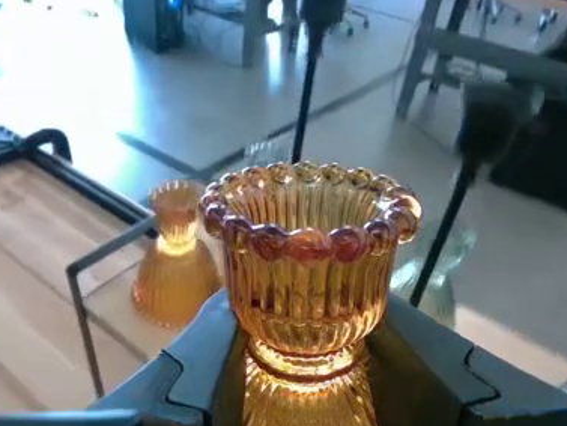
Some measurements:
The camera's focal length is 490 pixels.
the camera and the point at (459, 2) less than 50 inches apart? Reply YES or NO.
NO.

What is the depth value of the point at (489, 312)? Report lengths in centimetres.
179.4 centimetres.

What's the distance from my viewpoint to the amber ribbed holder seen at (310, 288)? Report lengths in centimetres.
7.7 centimetres.

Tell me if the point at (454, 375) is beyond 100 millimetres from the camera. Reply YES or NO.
NO.

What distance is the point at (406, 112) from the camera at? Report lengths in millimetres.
3128 millimetres.

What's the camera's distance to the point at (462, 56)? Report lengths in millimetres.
2705 millimetres.

